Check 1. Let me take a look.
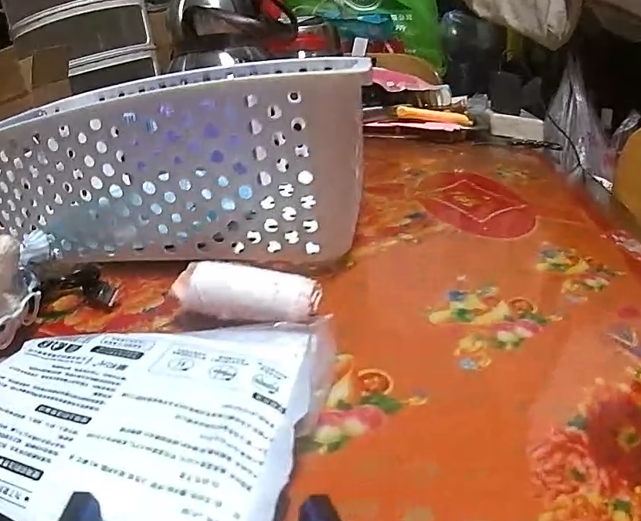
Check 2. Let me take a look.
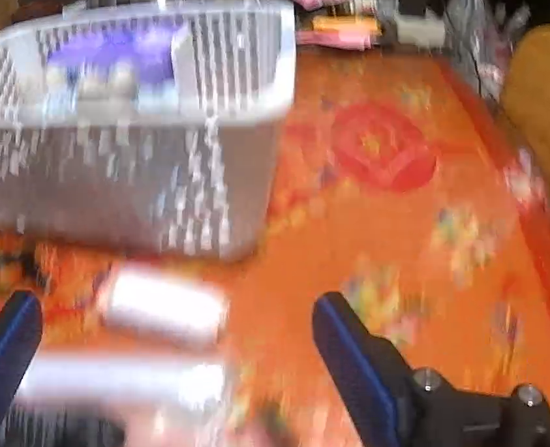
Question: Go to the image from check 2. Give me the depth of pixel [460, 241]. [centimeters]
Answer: Approx. 29.6 cm

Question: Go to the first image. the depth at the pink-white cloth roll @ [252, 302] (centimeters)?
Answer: Approx. 23.4 cm

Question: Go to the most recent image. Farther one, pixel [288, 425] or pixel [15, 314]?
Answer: Pixel [288, 425]

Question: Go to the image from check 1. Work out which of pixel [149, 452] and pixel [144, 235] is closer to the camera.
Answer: Pixel [149, 452]

